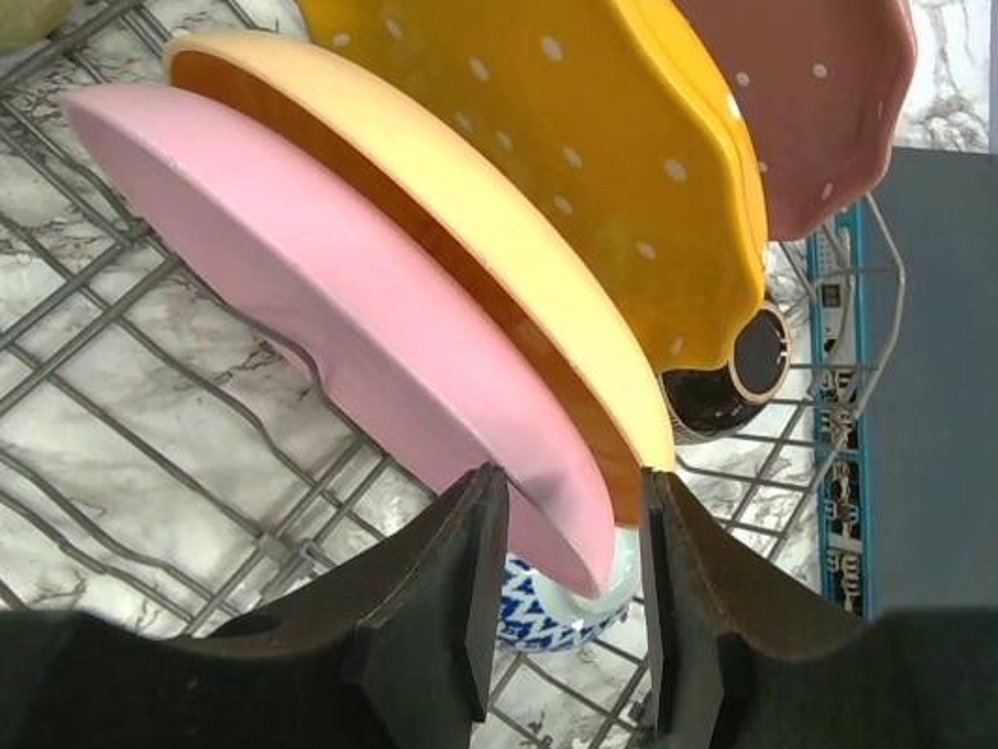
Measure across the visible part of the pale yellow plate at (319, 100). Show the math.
Actual span ≈ 14.4 cm
Edge pixels: (239, 31), (672, 458)
Span in pixels = √((672 - 239)² + (458 - 31)²) = 608 px
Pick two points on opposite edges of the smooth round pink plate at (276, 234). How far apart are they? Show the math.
Actual span ≈ 15.5 cm
Edge pixels: (120, 84), (613, 547)
Span in pixels = √((613 - 120)² + (547 - 84)²) = 676 px
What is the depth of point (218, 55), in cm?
16.1
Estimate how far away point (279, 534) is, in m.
0.31
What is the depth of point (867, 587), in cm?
52.4
